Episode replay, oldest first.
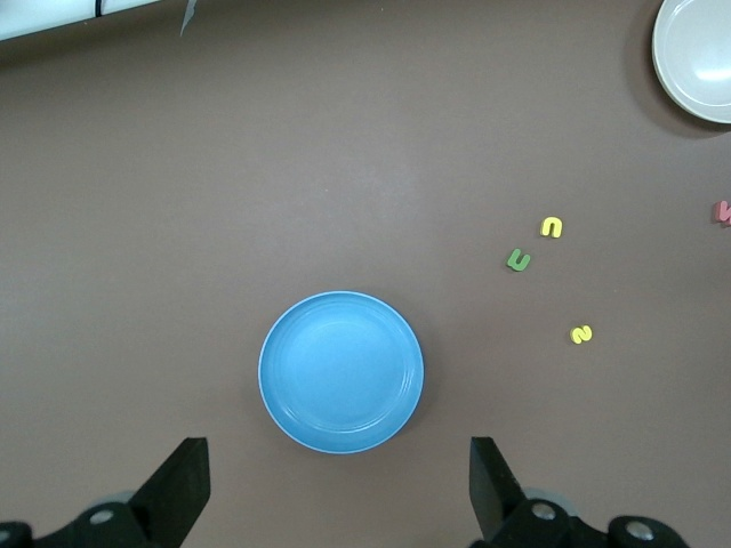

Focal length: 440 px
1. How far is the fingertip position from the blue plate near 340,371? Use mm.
391 millimetres.
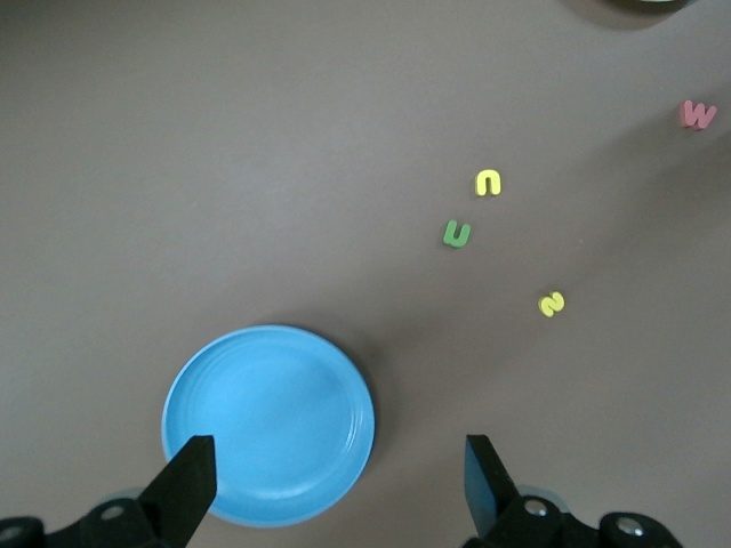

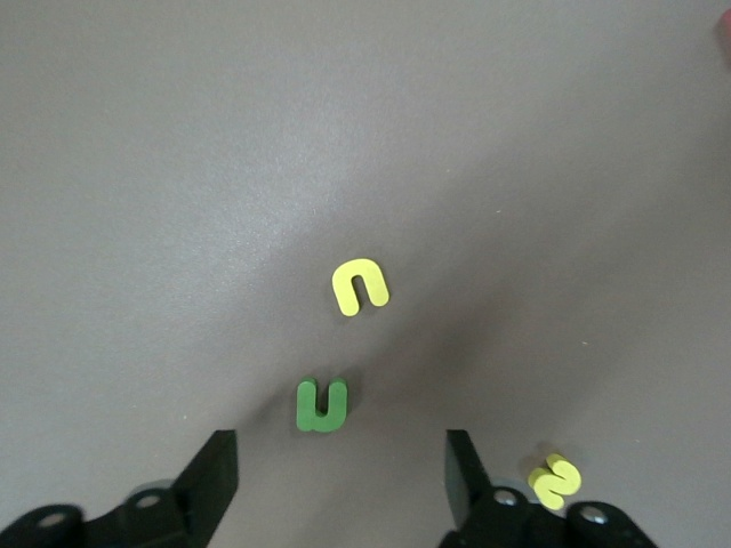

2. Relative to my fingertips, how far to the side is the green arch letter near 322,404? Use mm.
Left 12 millimetres.
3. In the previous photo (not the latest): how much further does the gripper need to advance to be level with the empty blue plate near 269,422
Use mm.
266 millimetres.
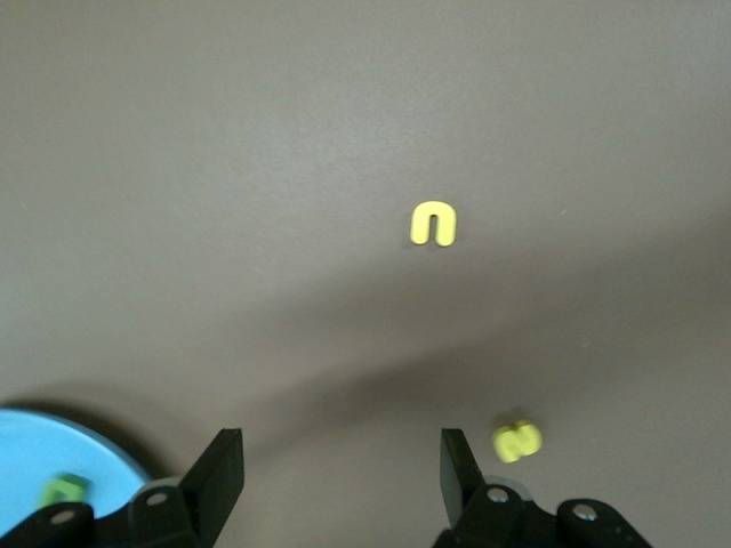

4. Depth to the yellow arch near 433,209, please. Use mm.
246 millimetres.
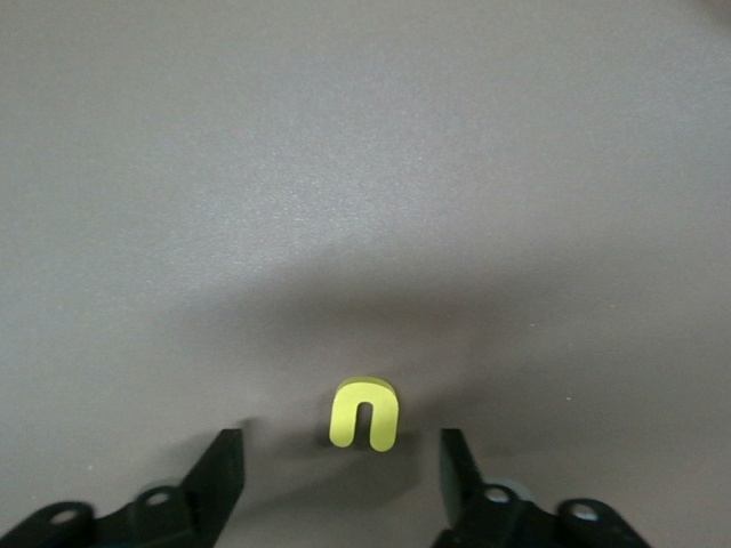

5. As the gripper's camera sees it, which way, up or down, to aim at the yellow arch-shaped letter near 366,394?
Up.
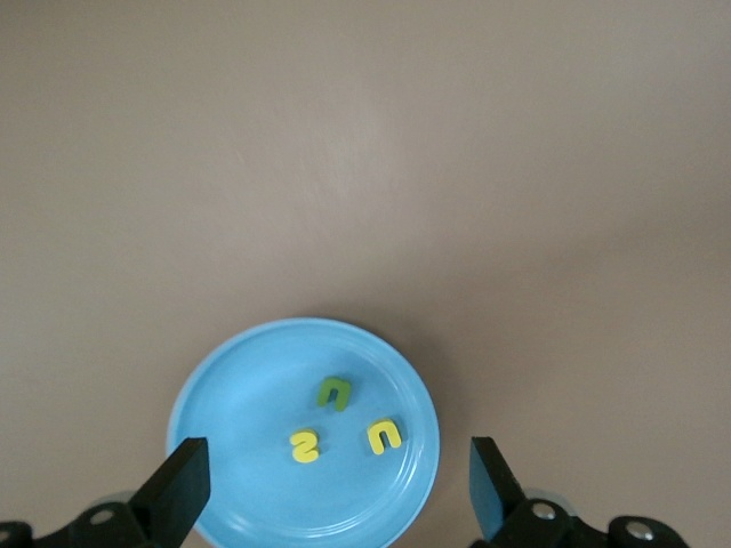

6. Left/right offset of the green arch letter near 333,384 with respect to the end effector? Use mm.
Left 17 millimetres.
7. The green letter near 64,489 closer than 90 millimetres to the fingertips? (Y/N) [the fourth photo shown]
N.
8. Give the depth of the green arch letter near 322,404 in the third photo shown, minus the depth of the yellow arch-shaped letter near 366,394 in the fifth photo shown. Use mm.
58 millimetres.
